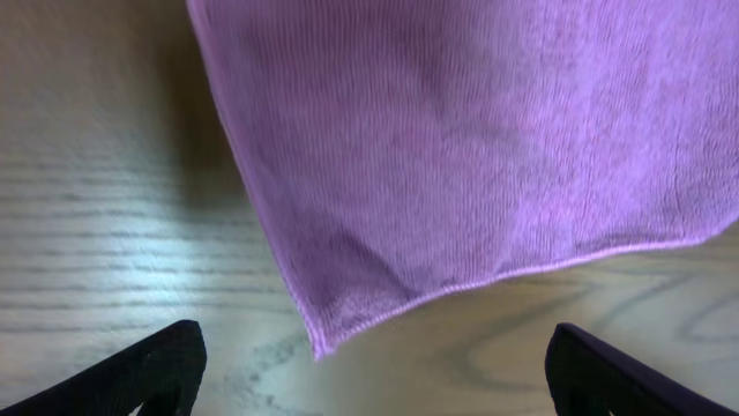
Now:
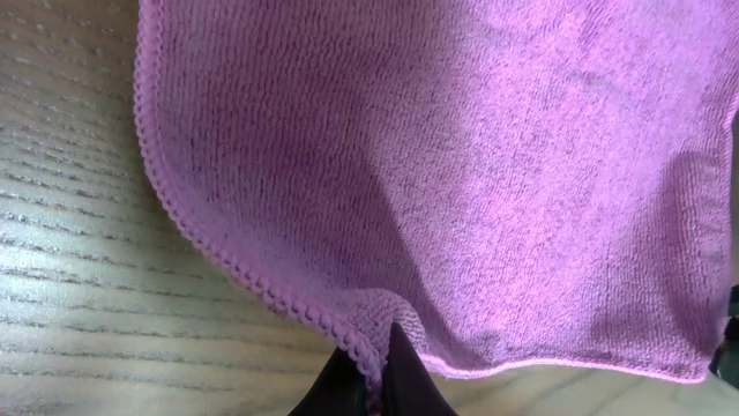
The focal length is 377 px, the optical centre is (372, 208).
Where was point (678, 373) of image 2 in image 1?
out of view
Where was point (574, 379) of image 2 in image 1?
[655, 285]
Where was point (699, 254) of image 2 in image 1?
out of view
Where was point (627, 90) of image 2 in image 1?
out of view
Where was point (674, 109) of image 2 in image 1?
out of view
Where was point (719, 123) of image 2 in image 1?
out of view
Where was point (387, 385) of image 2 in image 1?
on the gripper
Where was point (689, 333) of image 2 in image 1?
out of view
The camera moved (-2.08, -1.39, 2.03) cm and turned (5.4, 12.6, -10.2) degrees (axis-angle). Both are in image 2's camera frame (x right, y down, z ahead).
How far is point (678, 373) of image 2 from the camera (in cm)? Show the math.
Match in image 1: out of view, so can't triangulate
Estimated depth ≈ 21.4 cm
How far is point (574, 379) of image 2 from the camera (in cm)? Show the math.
Match in image 1: (655, 285)
Lens distortion: small
Without the rotation = (655, 285) rotated by (-5.4, -12.6, 10.2) degrees = (530, 349)
Parallax in x = 530 - 574 = -44 px
Pixels from centre = 530 - 372 = 158 px
Depth = (focal length * move right - pixels from centre * move ahead) / parallax = (377 * (-2.08) - 158 * 2.03) / (-44) = (-784.16 - 320.74) / (-44) = -1104.9 / (-44) = 25.1 cm
